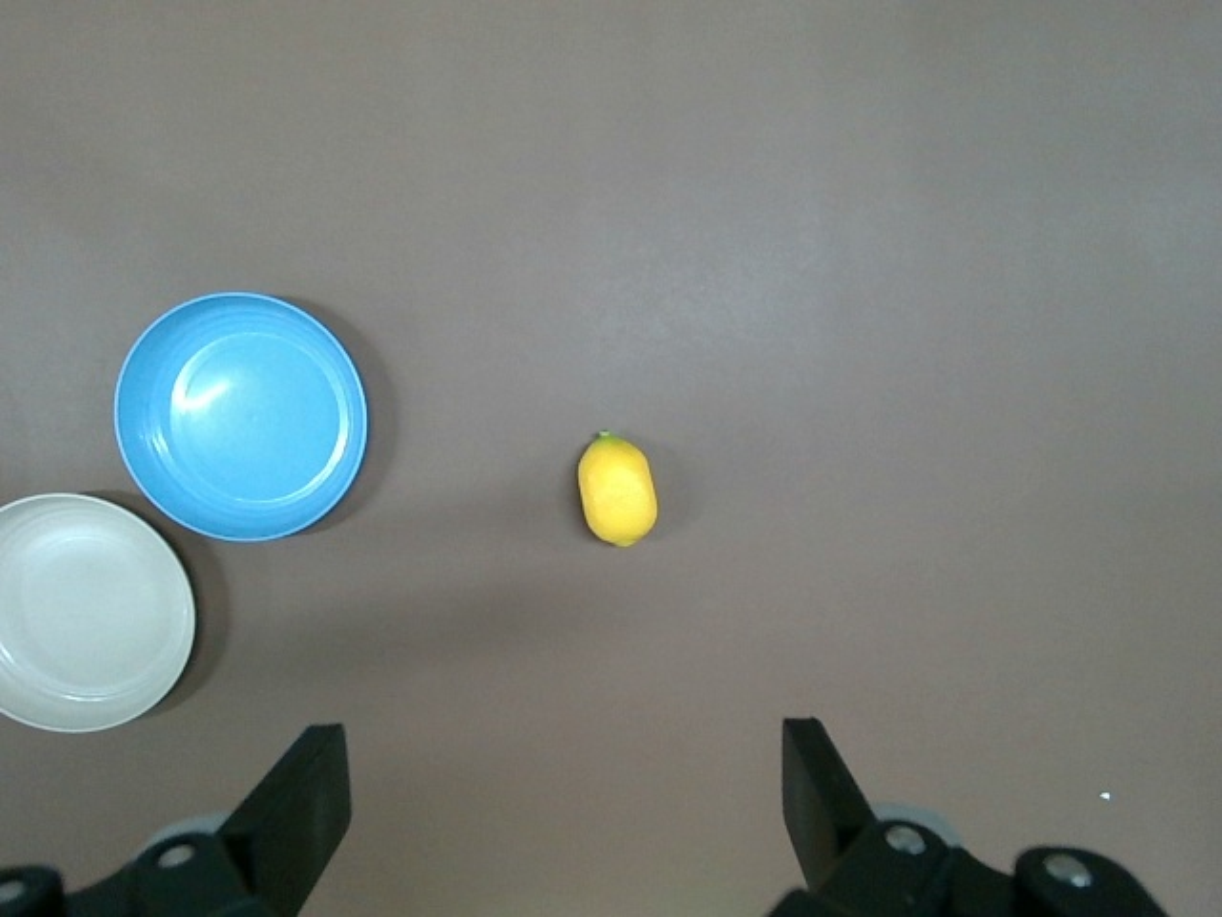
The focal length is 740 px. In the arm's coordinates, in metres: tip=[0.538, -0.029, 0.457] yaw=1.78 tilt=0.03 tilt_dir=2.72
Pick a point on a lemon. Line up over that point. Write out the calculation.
Lemon: at (613, 469)
Going straight down, the gripper lands at: (587, 489)
Gap right in the image ≈ 0.020 m
Gap up in the image ≈ 0.016 m
Image right, in the arm's axes = (cos(yaw), sin(yaw)) = (cos(1.78), sin(1.78)) = (-0.208, 0.978)
Image up, in the arm's axes = (-sin(yaw), cos(yaw)) = (-0.978, -0.208)
Move = gap right × image right + gap up × image up = 0.020 × (-0.208, 0.978) + 0.016 × (-0.978, -0.208) = (-0.020, 0.016) m
Target = tip + move = (0.538, -0.029) + (-0.020, 0.016) = (0.518, -0.013) m
Distance to move = √((-0.020)² + 0.016²) = 0.026 m
Lined up to begin with (within 0.02 m)? 0.026 ≥ 0.02, so no
